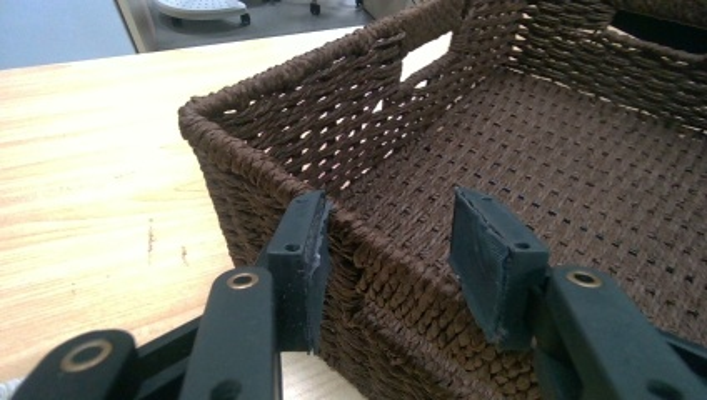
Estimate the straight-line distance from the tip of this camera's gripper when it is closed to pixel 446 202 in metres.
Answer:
0.158

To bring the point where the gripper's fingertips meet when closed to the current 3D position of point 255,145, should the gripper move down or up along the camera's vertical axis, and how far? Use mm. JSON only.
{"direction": "up", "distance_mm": 34}

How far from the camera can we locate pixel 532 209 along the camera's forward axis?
0.841ft

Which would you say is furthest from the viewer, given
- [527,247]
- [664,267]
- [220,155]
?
[664,267]

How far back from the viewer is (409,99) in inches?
10.93

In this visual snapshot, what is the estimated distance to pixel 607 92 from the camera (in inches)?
13.20

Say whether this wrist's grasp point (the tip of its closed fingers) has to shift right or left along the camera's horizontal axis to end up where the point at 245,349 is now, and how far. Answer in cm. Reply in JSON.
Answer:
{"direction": "left", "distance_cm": 2.6}

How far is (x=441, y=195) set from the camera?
0.263 metres

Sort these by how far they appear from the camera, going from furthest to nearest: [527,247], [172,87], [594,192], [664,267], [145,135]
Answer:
[172,87]
[145,135]
[594,192]
[664,267]
[527,247]

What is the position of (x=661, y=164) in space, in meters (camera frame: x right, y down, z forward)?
(0.246, -0.028, 0.285)

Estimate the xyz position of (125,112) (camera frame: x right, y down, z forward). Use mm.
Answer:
(-212, -81, 335)

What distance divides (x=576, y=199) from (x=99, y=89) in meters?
0.442

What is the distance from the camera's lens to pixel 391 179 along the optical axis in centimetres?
27.3

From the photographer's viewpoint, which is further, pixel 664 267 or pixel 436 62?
pixel 436 62

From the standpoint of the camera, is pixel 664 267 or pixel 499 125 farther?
pixel 499 125

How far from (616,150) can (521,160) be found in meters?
0.084

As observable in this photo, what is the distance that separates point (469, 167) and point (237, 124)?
183 millimetres

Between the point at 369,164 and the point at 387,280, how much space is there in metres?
0.179

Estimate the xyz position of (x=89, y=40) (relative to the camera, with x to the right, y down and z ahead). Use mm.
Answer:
(-890, -536, 1211)

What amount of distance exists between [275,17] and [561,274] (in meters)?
2.084

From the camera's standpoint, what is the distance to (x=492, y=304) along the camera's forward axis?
0.076m

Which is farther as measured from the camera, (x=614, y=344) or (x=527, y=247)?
(x=527, y=247)

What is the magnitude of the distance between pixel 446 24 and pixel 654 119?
0.702 feet

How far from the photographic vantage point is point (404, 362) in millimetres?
125

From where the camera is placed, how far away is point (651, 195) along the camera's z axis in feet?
0.867

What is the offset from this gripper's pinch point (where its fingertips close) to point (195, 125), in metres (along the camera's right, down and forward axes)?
(-0.075, -0.037, 0.036)

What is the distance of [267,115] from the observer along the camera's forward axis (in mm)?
187
